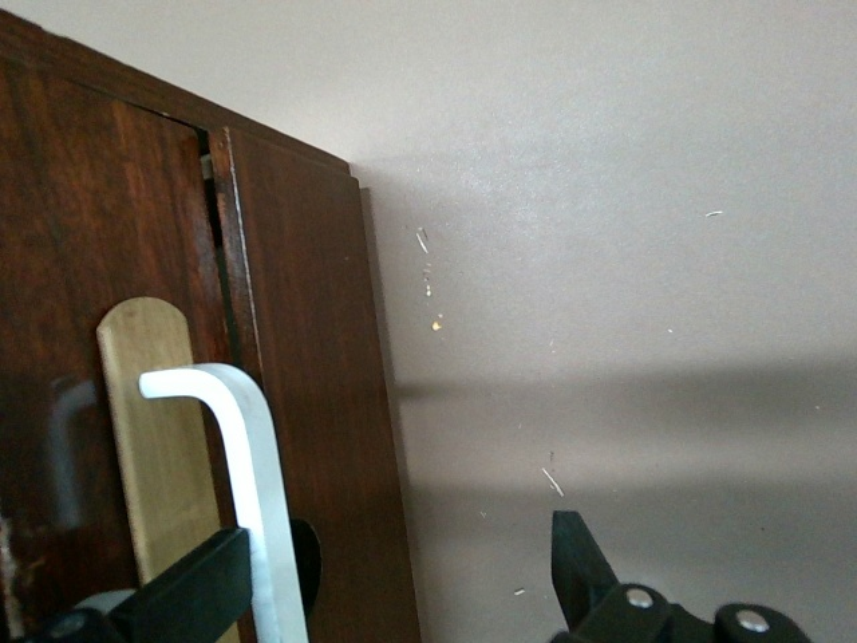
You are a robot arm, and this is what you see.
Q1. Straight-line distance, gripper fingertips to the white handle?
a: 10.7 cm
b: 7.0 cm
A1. b

